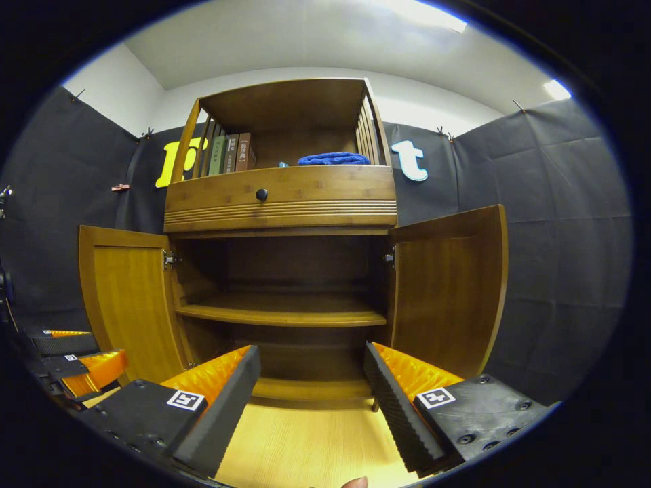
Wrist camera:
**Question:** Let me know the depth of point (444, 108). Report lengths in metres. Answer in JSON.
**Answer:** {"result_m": 0.665}

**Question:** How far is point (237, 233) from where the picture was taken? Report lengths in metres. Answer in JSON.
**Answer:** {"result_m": 0.257}

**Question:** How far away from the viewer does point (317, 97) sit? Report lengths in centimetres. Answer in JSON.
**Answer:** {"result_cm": 34.6}

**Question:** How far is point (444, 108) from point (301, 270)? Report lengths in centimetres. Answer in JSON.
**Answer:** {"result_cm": 95.8}

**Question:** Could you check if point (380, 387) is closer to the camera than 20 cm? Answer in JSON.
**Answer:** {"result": true}

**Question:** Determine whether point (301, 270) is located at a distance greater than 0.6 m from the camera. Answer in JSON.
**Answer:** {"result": false}

